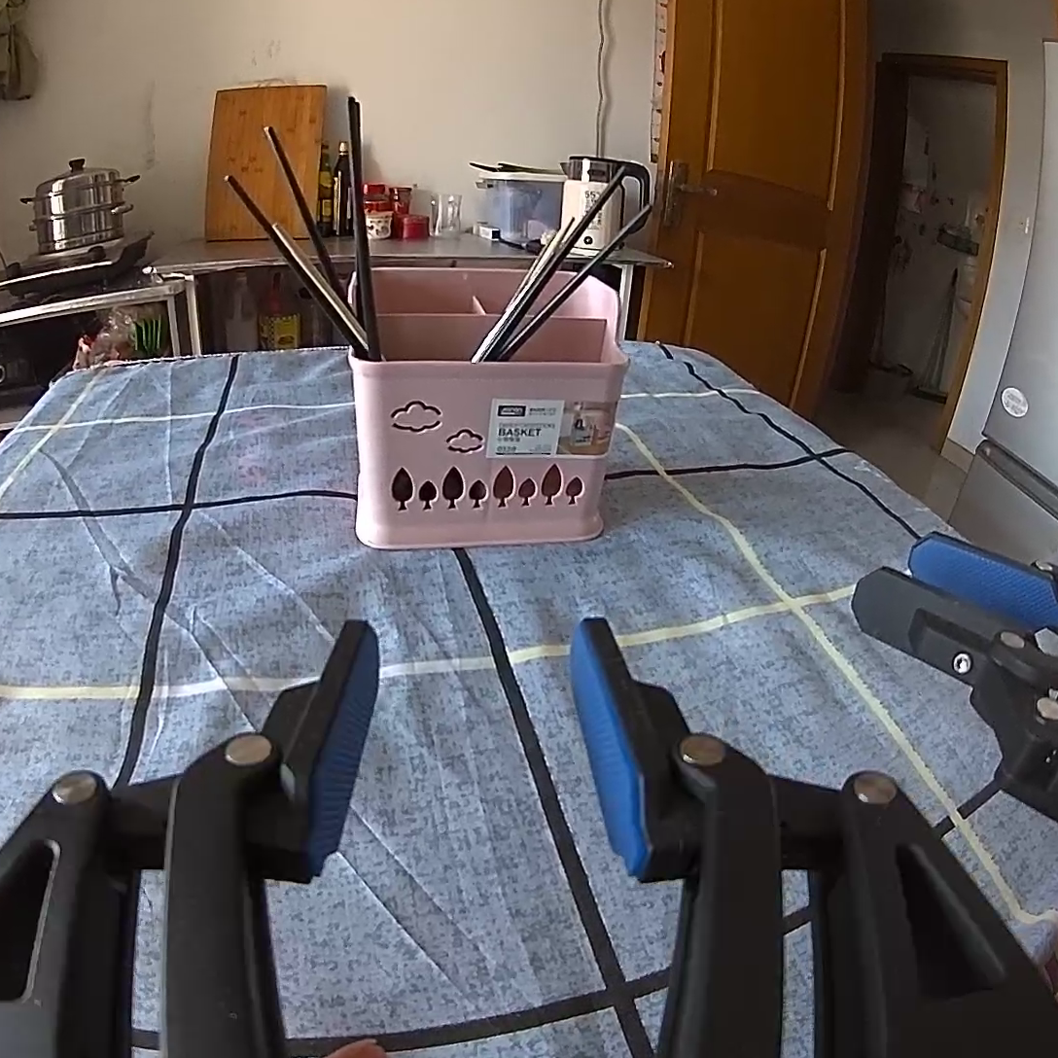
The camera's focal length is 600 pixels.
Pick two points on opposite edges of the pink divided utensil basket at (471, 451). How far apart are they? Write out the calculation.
Physical span ≈ 17.2 cm
Edge pixels: (488, 269), (488, 544)
Apparent span = 544 - 269 = 275 px
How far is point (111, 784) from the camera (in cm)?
18.2
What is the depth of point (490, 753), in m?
0.219
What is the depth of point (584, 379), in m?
0.305
